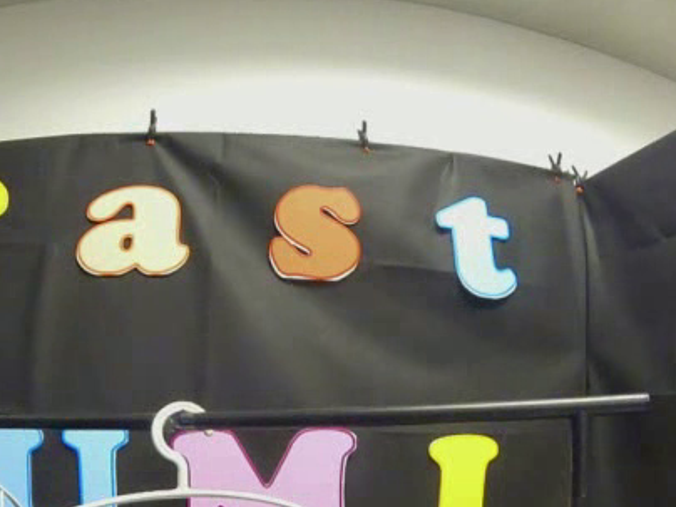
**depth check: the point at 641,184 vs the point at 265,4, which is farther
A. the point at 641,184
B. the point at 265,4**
B. the point at 265,4

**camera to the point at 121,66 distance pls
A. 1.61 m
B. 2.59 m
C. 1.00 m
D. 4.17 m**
A. 1.61 m

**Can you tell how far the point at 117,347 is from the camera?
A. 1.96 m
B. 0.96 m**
B. 0.96 m

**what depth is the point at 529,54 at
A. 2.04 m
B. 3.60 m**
A. 2.04 m

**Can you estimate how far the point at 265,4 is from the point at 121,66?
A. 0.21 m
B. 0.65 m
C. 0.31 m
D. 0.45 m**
B. 0.65 m

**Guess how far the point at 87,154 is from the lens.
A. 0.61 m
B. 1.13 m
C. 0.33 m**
B. 1.13 m

